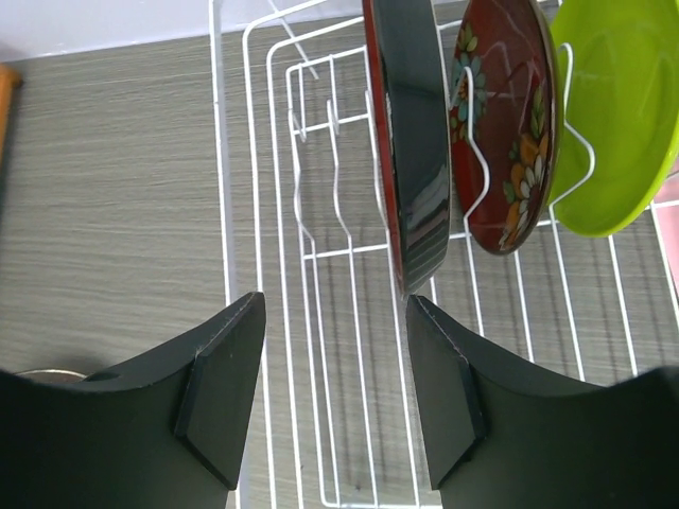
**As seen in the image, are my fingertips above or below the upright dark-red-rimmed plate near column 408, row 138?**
The fingertips appear below the upright dark-red-rimmed plate near column 408, row 138 in the image.

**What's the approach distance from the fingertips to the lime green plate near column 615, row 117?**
0.125 m along the approach axis.

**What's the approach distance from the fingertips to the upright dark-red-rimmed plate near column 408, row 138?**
0.052 m along the approach axis.

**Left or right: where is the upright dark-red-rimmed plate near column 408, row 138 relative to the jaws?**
Right, I think.

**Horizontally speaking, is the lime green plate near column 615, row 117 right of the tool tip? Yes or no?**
yes

